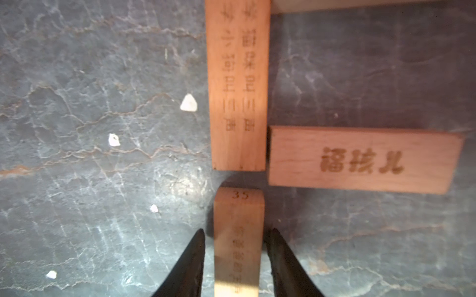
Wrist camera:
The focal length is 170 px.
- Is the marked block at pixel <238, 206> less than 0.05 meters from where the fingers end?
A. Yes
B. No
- A. Yes
